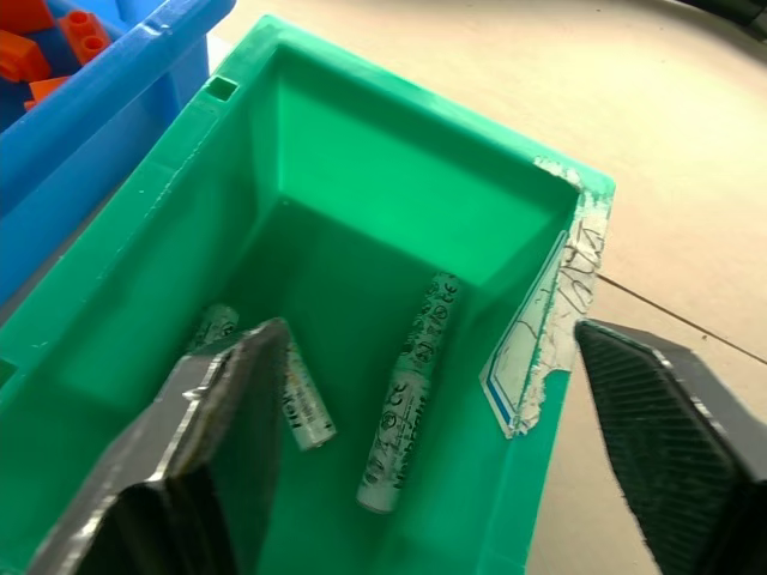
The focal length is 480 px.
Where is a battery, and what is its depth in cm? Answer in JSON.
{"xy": [390, 458], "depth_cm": 17.3}
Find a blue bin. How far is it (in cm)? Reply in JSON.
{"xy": [70, 150], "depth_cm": 14.0}
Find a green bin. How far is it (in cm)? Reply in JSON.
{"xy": [307, 194], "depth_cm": 21.0}
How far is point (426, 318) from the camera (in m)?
0.202
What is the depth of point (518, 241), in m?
0.177
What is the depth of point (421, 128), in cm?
15.1
